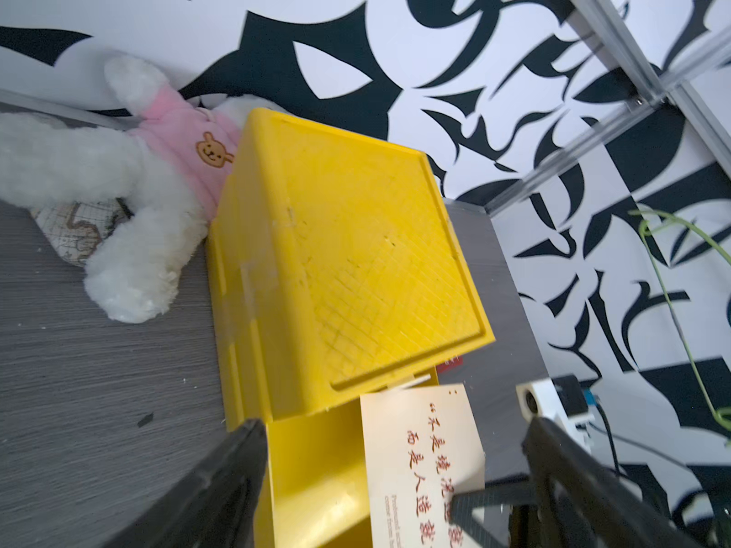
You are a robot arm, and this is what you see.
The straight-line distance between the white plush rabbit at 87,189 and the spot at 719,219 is ninety-three centimetres.
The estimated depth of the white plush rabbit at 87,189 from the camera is thirty centimetres.
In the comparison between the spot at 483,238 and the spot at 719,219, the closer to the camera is the spot at 719,219.
